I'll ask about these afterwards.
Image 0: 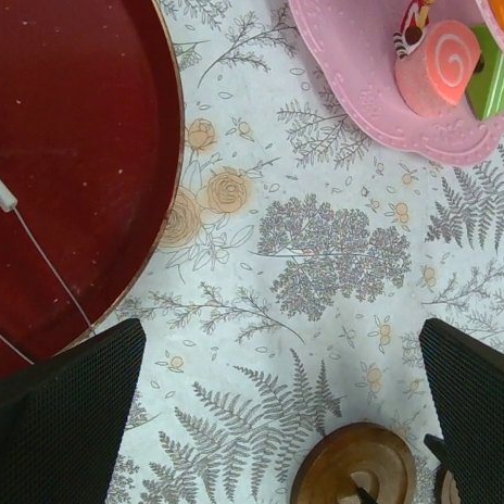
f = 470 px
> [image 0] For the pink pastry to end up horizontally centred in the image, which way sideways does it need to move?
left
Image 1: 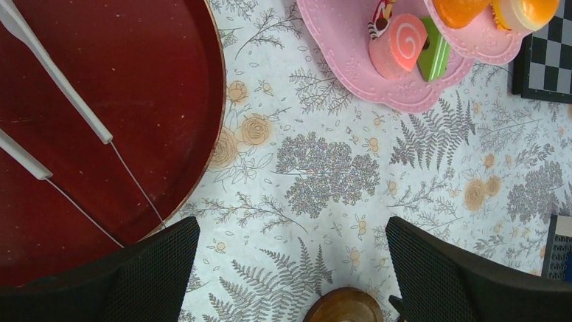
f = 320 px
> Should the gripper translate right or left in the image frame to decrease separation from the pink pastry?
right
